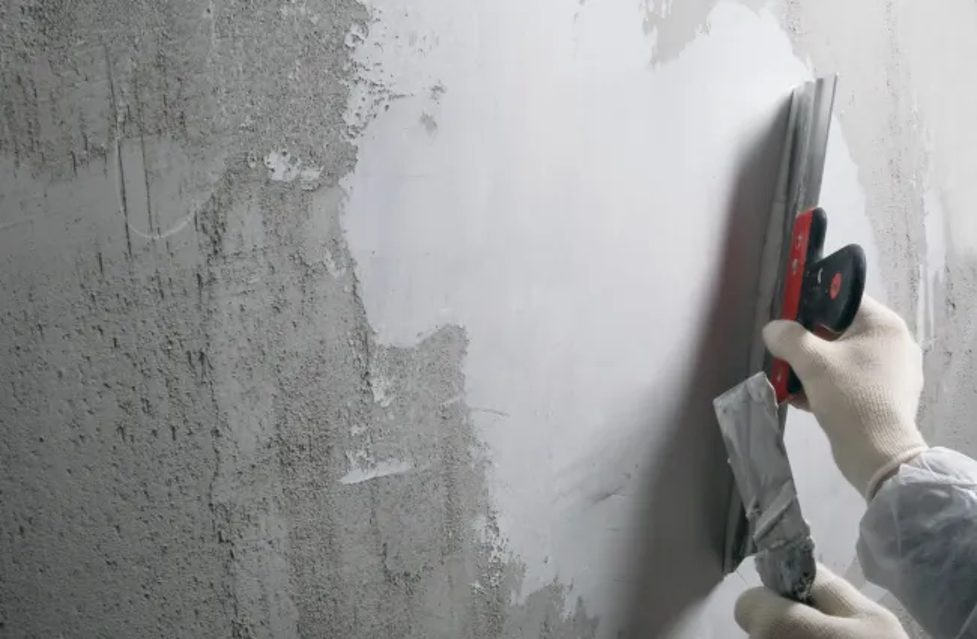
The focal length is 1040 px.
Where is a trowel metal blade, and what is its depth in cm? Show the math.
Location: (777, 247)
Endpoints: (728, 572), (813, 80)
Span in pixels = √((813 - 728)² + (572 - 80)²) = 499 px
Real span ≈ 45.3 cm
Depth = focal length × real span / span in pixels = 1040 × 45.3 / 499 = 94.4 cm
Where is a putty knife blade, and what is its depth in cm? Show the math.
Location: (767, 487)
Endpoints: (743, 382), (797, 599)
Span in pixels = √((797 - 743)² + (599 - 382)²) = 224 px
Real span ≈ 18.3 cm
Depth = focal length × real span / span in pixels = 1040 × 18.3 / 224 = 85.0 cm
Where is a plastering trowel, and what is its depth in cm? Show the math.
Location: (773, 379)
Endpoints: (764, 582), (818, 81)
Span in pixels = √((818 - 764)² + (582 - 81)²) = 504 px
Real span ≈ 41.8 cm
Depth = focal length × real span / span in pixels = 1040 × 41.8 / 504 = 86.3 cm
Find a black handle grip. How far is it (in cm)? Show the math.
Location: (830, 292)
Endpoints: (798, 391), (849, 244)
Span in pixels = √((849 - 798)² + (391 - 244)²) = 156 px
Real span ≈ 12.2 cm
Depth = focal length × real span / span in pixels = 1040 × 12.2 / 156 = 81.3 cm
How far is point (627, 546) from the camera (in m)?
0.942
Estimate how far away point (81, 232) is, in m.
0.713
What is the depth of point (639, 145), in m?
0.891
